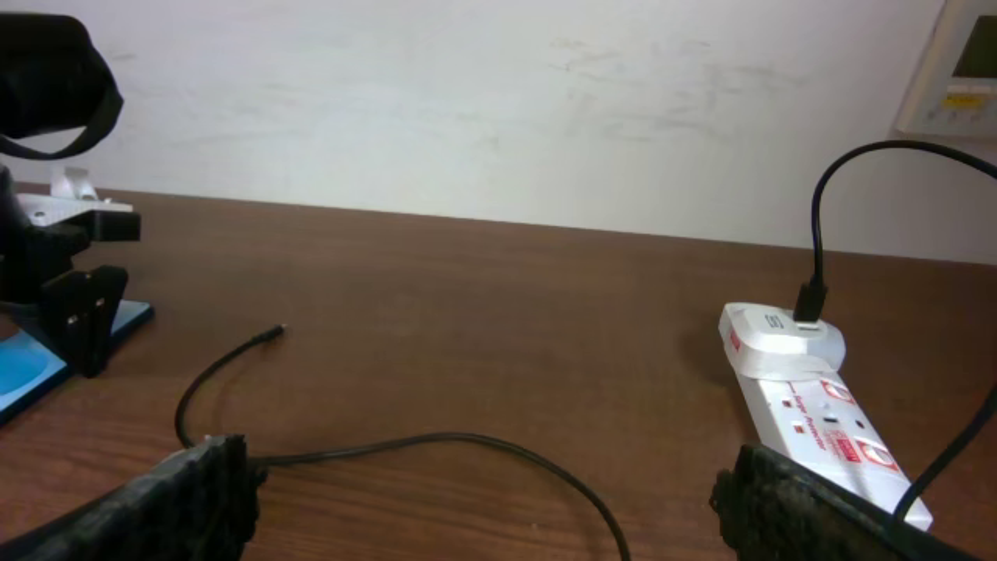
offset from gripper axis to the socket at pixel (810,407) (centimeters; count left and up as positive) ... [-20.1, -13.6]
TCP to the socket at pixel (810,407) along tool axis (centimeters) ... 18.7
